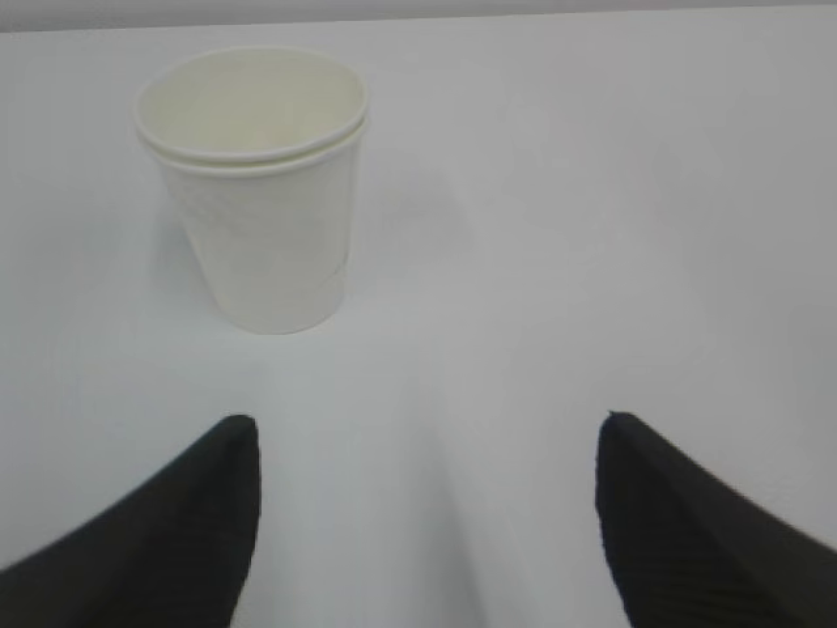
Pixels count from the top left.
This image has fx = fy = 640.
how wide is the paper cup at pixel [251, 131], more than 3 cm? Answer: Yes.
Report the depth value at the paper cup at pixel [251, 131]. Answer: 234 mm.
